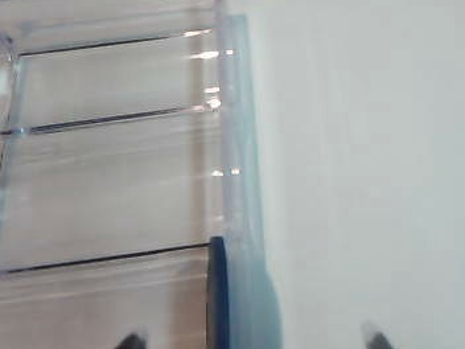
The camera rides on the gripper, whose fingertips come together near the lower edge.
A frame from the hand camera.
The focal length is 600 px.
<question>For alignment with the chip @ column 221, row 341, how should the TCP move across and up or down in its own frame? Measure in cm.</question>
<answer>Left by 1.1 cm; down by 3.0 cm.</answer>
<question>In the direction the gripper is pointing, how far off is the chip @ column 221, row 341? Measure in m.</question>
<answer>Around 0.021 m.</answer>
